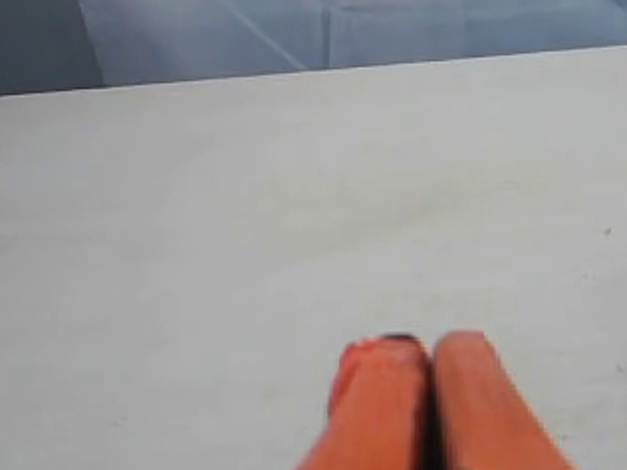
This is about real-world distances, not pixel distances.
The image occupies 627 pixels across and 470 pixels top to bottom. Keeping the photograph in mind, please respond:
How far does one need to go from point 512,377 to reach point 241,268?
15.8cm

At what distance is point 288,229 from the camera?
521mm

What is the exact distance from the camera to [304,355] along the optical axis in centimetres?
43.5

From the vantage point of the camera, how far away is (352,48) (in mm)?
749

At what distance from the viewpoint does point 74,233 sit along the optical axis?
55.3cm

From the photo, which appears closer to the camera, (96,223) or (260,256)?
(260,256)

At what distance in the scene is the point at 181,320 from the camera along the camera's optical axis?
471mm

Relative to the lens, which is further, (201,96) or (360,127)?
(201,96)

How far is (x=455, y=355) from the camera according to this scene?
111 millimetres

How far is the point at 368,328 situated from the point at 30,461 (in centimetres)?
14.6

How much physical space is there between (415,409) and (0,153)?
596mm

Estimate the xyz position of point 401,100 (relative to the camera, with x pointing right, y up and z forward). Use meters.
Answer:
(0.057, 0.088, 0.632)

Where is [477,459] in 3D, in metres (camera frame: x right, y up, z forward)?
(0.015, -0.020, 0.088)

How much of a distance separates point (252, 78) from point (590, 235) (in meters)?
0.308

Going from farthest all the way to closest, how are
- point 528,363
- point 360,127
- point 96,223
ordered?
point 360,127 → point 96,223 → point 528,363

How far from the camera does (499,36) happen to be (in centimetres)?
72.6

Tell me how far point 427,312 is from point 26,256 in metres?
0.224

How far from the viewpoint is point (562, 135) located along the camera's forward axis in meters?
0.560

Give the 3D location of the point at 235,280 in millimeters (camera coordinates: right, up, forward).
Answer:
(-38, -22, 491)

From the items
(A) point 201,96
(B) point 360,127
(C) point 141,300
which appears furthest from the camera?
(A) point 201,96

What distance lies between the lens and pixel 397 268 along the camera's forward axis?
477 mm

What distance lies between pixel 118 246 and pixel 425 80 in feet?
0.789
